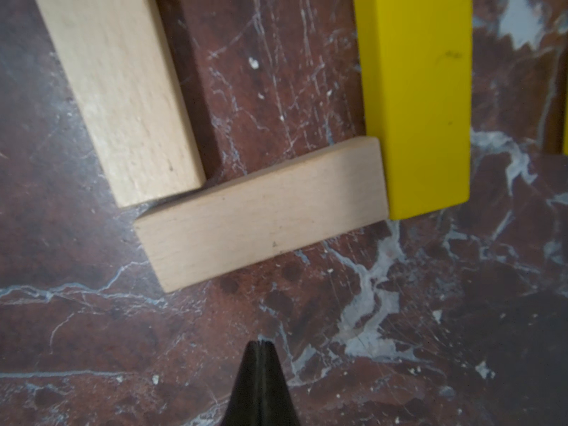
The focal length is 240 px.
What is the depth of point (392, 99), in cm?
7.8
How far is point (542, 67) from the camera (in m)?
0.09
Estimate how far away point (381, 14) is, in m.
0.07
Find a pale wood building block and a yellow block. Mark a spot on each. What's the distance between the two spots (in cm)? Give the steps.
Pale wood building block: pixel (319, 196), depth ≈ 8.5 cm
Yellow block: pixel (416, 34), depth ≈ 7.3 cm
Difference across the image ≈ 5.3 cm
Depth difference = 8.5 - 7.3 = 1.2 cm
Straight-line distance = sqrt(difference across the image^2 + depth difference^2) = sqrt(5.3^2 + 1.2^2) = 5.4 cm
